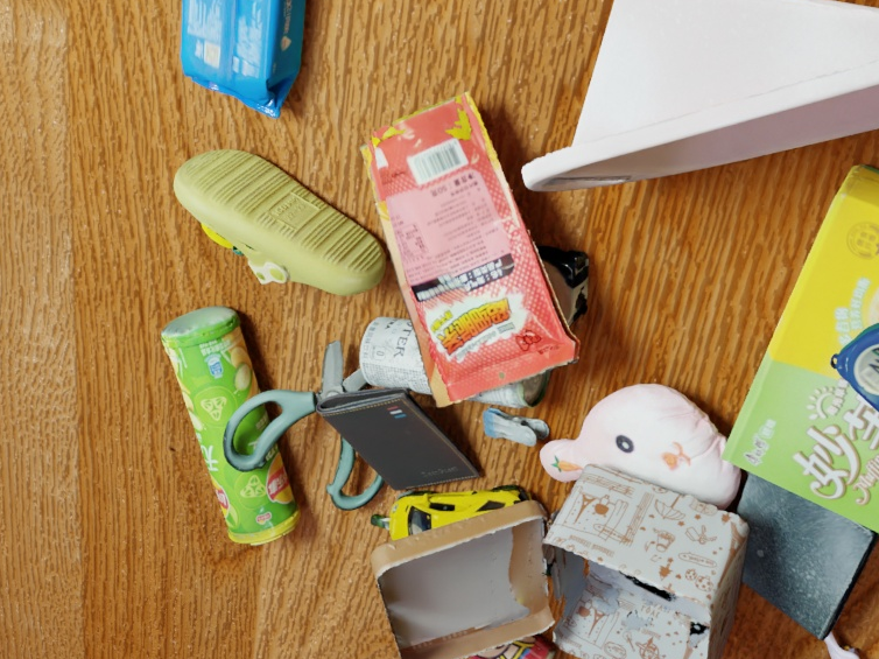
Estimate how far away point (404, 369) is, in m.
0.82
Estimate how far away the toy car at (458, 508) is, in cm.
91.9
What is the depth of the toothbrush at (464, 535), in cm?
95.4
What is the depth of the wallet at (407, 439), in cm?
90.5
